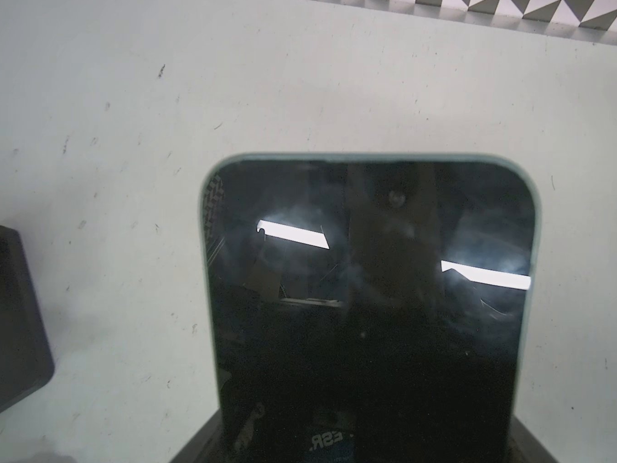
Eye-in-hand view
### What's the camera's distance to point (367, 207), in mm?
~61 millimetres

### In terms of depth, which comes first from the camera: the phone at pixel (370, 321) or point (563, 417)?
The phone at pixel (370, 321)

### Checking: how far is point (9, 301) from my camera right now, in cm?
~22.4 centimetres

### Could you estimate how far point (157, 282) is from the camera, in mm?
~221 millimetres

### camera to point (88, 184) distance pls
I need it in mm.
~260 millimetres

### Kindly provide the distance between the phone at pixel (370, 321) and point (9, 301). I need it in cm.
~26.1 centimetres

